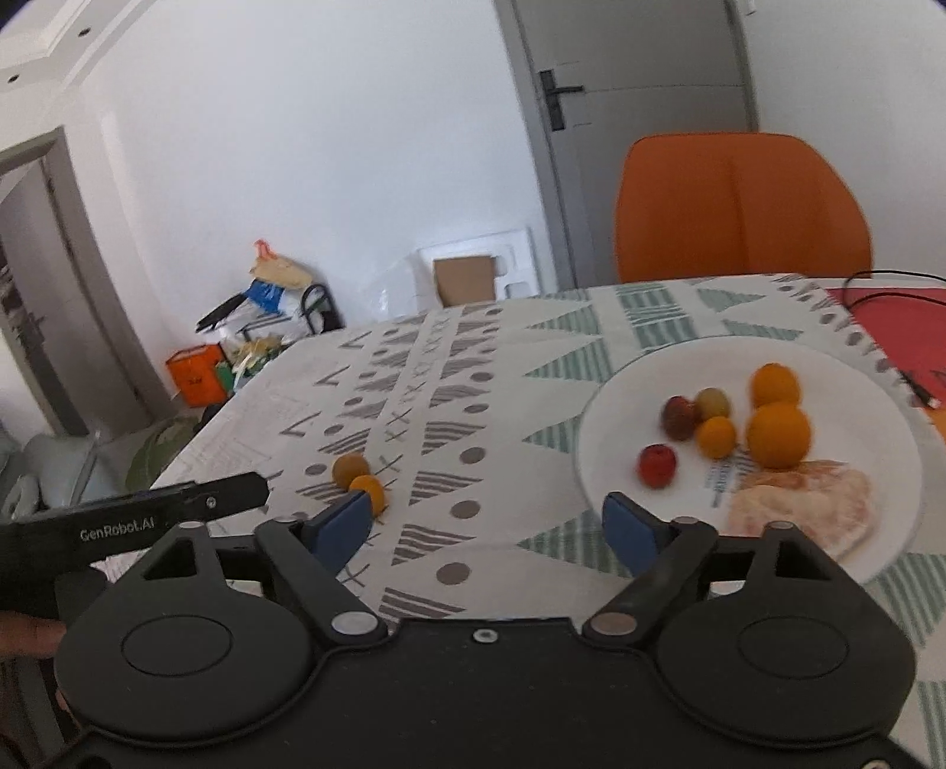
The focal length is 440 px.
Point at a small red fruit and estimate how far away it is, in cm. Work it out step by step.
Position in the image: (658, 460)
Endpoints: (652, 488), (661, 444)
Size in pixels = √((661 − 652)² + (488 − 444)²) = 45 px
True size ≈ 2.5 cm
Distance = focal length × true size ÷ size in pixels = 440 × 2.5 ÷ 45 = 24.4 cm
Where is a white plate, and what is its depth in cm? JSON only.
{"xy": [858, 425], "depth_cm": 19.5}
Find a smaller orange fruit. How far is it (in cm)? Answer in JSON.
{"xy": [717, 433], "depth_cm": 23.0}
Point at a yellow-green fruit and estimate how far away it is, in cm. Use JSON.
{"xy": [349, 465], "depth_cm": 29.4}
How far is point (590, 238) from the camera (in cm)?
157.0
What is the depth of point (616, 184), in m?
1.441
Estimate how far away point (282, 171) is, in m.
1.581
